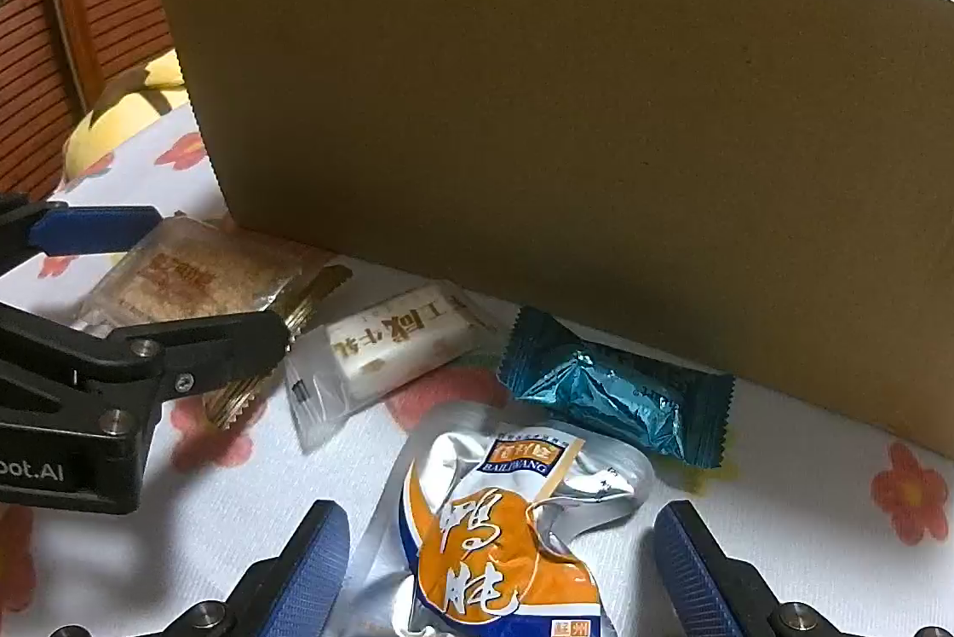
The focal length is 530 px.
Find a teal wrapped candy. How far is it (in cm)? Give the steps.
Location: (617, 399)
Endpoints: (503, 352), (727, 428)
Span in the image = sqrt((727 - 503)^2 + (428 - 352)^2) = 237 px
Actual span: about 6.1 cm
Distance from the camera = focal length * actual span / span in the image = 530 * 6.1 / 237 = 13.6 cm
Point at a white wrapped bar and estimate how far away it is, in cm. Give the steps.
Location: (396, 339)
Endpoints: (288, 404), (462, 297)
Span in the image = sqrt((462 - 288)^2 + (404 - 297)^2) = 204 px
Actual span: about 5.8 cm
Distance from the camera = focal length * actual span / span in the image = 530 * 5.8 / 204 = 15.1 cm
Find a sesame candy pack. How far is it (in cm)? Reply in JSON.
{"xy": [192, 280], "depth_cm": 14.9}
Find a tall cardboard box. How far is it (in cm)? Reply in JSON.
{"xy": [643, 152], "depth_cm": 10.7}
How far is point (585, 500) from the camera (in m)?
0.114
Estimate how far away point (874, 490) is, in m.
0.124
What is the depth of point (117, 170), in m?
0.254
